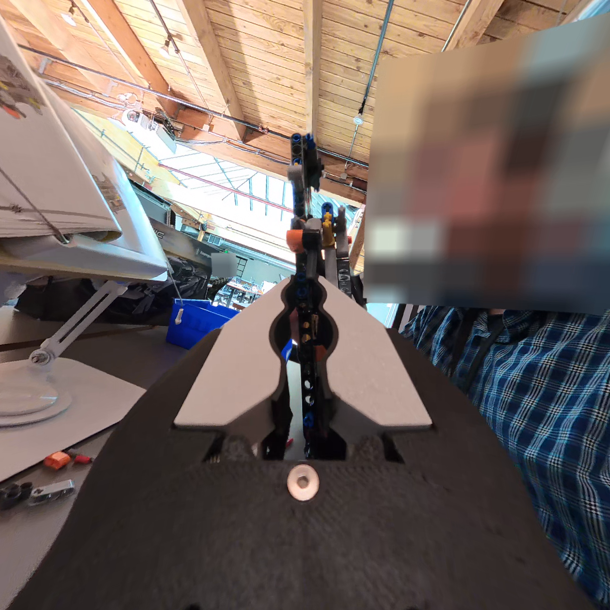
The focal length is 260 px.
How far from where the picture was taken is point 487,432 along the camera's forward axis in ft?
0.201

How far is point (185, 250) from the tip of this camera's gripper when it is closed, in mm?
648

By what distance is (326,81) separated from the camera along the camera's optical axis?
2953mm

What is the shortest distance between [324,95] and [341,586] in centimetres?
407.4

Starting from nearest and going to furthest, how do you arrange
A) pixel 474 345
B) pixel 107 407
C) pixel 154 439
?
pixel 154 439
pixel 107 407
pixel 474 345

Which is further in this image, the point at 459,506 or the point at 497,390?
the point at 497,390

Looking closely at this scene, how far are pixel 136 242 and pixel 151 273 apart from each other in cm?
4.1

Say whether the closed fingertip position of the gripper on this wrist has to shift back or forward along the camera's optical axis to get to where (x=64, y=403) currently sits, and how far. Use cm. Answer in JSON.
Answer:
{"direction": "forward", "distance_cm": 11.5}

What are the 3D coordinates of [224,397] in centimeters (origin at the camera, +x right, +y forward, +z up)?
(-2.2, 6.9, -2.5)

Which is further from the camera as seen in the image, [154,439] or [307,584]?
[154,439]

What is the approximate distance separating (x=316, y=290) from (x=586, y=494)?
10.62 inches

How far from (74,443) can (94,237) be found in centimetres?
18.4

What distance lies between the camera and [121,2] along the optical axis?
9.456 ft

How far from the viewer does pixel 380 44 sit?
90.24 inches

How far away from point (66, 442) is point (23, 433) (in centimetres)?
3.3

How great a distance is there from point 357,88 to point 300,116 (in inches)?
40.52

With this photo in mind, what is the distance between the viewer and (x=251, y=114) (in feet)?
13.067

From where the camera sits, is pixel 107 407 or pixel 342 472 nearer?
pixel 342 472

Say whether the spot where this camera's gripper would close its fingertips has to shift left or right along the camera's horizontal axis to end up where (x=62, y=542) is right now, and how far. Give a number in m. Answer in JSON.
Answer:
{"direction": "left", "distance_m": 0.043}

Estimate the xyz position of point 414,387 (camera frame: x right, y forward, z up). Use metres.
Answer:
(0.031, 0.072, -0.023)

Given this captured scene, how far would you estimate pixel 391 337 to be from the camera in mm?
90

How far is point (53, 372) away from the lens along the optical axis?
320mm

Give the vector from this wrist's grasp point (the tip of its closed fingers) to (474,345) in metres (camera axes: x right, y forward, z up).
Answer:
(0.225, 0.188, -0.069)

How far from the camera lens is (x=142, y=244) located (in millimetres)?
333

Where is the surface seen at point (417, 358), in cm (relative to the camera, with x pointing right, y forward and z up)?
(3.6, 8.1, -1.7)

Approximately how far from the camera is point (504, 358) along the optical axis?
0.293m

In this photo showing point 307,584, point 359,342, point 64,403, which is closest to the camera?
point 307,584
